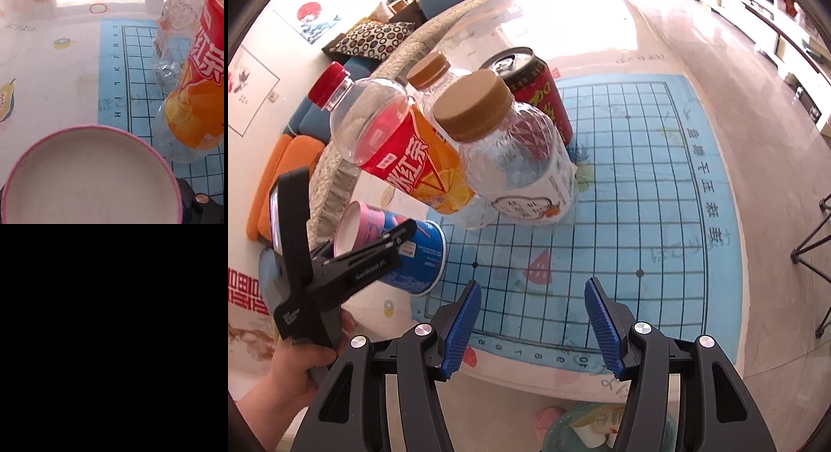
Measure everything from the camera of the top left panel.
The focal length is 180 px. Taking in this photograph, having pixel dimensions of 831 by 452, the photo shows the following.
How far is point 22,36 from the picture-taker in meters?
0.261

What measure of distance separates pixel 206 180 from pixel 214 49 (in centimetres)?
14.7

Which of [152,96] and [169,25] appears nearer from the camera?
[169,25]

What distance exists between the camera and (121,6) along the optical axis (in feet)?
0.979

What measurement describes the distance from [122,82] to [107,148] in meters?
0.158

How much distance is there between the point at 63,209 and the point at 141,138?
13.6 centimetres

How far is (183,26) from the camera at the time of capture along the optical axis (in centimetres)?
12.4

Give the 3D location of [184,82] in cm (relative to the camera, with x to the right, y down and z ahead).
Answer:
(4.5, -1.8, 10.5)

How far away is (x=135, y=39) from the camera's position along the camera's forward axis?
0.251 m

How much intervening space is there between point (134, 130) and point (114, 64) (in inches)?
3.62

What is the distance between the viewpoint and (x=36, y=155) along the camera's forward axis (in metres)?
0.062

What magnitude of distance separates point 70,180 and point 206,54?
7.8 cm

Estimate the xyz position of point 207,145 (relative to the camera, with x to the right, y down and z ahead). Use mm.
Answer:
(72, 24, 120)

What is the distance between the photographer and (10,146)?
17.5cm

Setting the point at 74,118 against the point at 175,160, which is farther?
the point at 74,118

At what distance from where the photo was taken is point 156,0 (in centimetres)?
31.5

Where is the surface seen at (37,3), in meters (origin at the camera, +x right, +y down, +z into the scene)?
(-0.153, -0.234, 0.315)

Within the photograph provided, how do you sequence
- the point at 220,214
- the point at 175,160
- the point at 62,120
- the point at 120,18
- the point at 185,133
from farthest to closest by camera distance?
the point at 120,18, the point at 62,120, the point at 175,160, the point at 185,133, the point at 220,214

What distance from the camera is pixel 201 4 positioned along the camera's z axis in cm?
10.5

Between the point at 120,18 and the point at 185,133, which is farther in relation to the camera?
the point at 120,18

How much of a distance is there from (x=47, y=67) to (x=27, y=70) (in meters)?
0.030

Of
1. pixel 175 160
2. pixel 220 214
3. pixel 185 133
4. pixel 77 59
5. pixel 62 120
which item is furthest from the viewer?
pixel 77 59

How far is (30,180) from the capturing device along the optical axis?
58 mm
